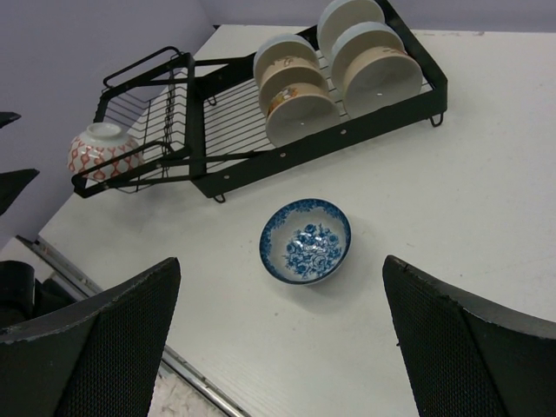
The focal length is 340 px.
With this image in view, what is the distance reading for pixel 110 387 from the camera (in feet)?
0.289

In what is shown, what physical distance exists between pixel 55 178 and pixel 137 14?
425 millimetres

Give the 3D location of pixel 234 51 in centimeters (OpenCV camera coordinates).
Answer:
(-12.4, -39.5, 82.6)

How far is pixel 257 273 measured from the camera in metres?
0.491

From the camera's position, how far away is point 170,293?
13.4 cm

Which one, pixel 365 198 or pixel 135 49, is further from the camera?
pixel 135 49

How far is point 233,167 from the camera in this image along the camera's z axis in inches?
20.46

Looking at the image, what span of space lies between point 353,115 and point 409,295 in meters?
0.431

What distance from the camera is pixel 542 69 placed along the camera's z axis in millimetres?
496

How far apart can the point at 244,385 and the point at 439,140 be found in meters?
0.429

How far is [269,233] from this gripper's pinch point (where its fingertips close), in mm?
311

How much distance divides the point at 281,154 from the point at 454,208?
0.251 m

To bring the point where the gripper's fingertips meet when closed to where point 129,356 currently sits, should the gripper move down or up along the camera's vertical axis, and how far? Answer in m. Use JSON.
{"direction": "down", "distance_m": 0.024}

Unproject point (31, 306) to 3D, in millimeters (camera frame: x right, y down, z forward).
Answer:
(-360, 131, 480)

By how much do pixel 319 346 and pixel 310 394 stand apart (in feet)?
0.176

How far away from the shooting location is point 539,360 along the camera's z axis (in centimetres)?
5.8

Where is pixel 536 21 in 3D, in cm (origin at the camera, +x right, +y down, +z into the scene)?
(40.4, -31.0, 54.3)

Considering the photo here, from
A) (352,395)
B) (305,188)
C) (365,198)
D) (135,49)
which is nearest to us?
(352,395)

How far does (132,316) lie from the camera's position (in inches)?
3.95

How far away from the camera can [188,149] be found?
49.3 cm

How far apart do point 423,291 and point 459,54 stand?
0.604 metres

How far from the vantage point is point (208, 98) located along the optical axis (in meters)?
0.729

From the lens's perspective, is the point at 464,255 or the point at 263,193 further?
the point at 263,193

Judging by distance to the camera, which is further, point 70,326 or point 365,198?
point 365,198

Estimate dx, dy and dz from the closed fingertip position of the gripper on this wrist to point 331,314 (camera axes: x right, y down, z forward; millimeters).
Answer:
(59, 106, 275)

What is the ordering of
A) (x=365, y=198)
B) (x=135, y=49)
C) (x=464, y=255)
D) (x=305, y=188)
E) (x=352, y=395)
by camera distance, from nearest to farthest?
(x=352, y=395), (x=464, y=255), (x=365, y=198), (x=305, y=188), (x=135, y=49)

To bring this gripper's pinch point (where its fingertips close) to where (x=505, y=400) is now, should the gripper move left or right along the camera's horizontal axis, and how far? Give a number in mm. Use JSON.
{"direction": "right", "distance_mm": 46}
